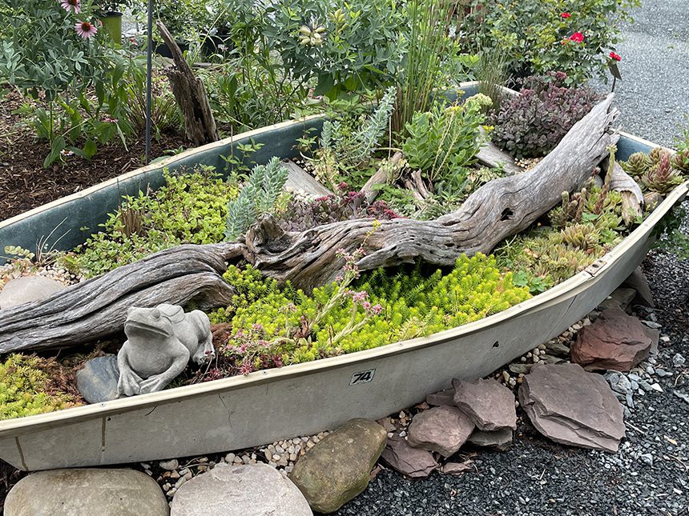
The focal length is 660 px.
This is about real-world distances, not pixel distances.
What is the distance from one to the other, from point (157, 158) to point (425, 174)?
56.6 inches

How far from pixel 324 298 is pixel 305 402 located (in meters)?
0.44

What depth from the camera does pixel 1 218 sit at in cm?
319

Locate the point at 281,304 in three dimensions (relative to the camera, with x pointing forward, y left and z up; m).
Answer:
(2.57, 0.25, -0.18)

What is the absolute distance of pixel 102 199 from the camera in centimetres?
297

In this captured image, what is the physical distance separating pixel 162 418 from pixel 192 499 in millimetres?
301

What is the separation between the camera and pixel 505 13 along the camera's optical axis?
564cm

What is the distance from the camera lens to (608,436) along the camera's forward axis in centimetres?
275

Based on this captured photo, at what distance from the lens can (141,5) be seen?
17.8ft

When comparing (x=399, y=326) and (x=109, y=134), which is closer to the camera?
(x=399, y=326)

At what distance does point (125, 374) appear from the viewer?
212 cm

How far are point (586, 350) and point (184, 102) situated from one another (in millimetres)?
2407

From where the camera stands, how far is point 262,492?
219 centimetres

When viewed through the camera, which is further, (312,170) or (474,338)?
(312,170)

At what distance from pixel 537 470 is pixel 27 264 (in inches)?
87.7

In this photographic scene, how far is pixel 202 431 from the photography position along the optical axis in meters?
2.24

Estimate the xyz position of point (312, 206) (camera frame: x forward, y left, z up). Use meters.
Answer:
(3.11, 0.15, 0.24)

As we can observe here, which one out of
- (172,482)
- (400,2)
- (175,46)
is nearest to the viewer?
(172,482)

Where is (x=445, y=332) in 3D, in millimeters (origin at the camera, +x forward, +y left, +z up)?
(2449, -366, -274)

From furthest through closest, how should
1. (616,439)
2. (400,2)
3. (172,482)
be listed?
(400,2)
(616,439)
(172,482)

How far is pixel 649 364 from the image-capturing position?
3.26m

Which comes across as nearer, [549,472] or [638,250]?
[549,472]

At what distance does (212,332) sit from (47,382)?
0.60 m
